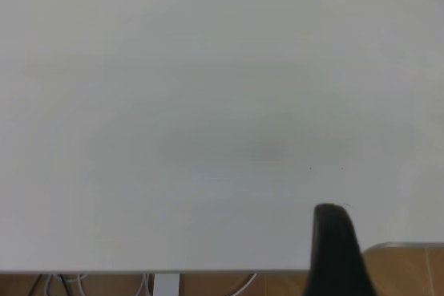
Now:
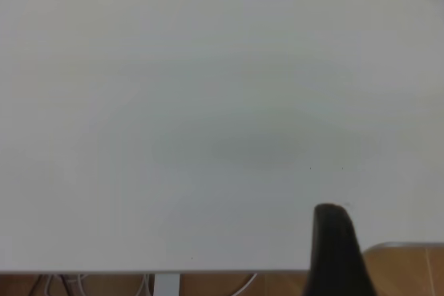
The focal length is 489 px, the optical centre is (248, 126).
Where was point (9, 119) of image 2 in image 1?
[10, 119]
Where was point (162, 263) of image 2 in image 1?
[163, 262]
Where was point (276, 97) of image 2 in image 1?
[277, 97]
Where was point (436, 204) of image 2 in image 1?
[436, 204]
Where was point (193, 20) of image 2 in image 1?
[194, 20]
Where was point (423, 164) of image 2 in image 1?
[423, 164]
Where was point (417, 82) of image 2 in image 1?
[418, 82]
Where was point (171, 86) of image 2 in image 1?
[172, 86]
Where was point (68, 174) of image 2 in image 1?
[69, 174]
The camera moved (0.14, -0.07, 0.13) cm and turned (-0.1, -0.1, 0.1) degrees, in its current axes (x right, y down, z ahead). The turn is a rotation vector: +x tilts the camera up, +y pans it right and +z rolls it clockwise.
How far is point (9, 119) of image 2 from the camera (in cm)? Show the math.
Same point in image 1: (10, 119)
Lens distortion: small
Without the rotation = (10, 119) rotated by (0.1, 0.1, -0.1) degrees = (11, 119)
Disparity in x = 11 - 9 = 2 px, too small to triangulate
Depth ≈ 51.7 cm
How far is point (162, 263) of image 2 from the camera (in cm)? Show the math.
Same point in image 1: (163, 262)
Lens distortion: small
Without the rotation = (163, 262) rotated by (0.1, 0.1, -0.1) degrees = (164, 261)
Disparity in x = 164 - 162 = 2 px, too small to triangulate
Depth ≈ 45.6 cm
